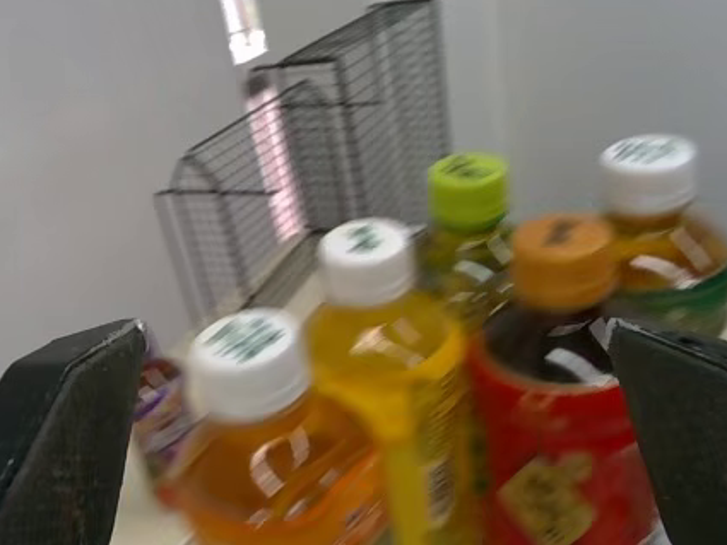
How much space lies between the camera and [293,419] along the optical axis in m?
0.183

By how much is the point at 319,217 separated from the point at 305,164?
0.082m

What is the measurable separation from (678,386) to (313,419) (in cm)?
12.0

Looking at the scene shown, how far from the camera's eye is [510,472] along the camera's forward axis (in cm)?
22.6

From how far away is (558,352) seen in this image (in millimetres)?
207

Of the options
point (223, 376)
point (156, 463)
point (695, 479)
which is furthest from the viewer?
point (156, 463)

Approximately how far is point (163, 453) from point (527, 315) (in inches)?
14.05

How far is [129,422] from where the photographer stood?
0.090 m

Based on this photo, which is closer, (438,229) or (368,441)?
(368,441)

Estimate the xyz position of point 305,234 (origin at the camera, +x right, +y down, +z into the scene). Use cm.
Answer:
(-8.4, -5.3, 96.1)

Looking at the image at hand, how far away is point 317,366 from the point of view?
0.735ft

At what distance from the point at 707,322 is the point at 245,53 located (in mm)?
902

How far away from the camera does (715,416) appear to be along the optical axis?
0.078 meters

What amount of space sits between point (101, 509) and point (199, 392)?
9.9 centimetres

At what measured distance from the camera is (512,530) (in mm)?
241

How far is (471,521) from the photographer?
0.842 ft

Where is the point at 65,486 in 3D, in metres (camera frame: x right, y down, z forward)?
(-0.031, 0.023, 0.069)

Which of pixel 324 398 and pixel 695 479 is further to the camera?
pixel 324 398

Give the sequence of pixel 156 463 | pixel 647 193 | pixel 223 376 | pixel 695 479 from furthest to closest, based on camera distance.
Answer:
pixel 156 463 → pixel 647 193 → pixel 223 376 → pixel 695 479

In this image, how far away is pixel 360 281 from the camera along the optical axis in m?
0.211

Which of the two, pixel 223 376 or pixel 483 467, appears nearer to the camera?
pixel 223 376

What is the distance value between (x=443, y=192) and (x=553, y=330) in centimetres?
7.5

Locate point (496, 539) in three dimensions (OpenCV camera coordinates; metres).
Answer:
(0.049, 0.099, 0.252)
